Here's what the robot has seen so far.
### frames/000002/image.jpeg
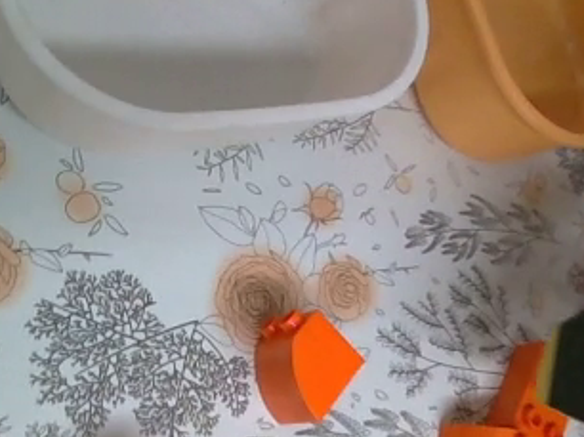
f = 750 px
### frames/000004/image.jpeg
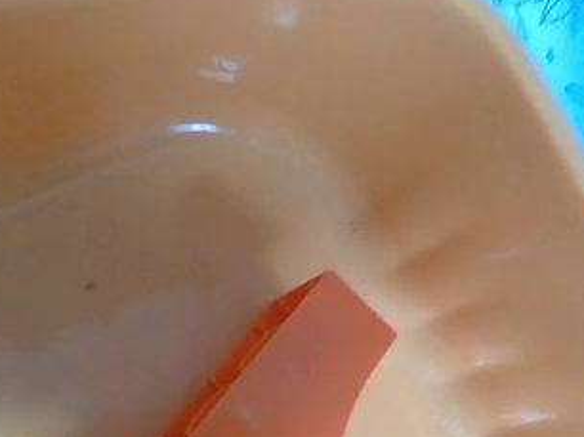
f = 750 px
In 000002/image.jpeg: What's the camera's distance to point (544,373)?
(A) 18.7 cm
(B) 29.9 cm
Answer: B
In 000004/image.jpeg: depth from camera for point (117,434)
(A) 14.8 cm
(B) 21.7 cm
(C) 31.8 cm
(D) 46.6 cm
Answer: A
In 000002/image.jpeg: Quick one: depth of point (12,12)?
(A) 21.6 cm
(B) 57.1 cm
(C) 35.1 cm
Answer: A
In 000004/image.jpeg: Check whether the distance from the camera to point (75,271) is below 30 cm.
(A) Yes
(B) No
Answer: A
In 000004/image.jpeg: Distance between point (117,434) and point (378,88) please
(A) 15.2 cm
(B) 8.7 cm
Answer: B
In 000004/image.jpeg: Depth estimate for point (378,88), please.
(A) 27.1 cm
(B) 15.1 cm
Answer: B
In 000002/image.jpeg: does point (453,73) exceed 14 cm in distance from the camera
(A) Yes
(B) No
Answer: A
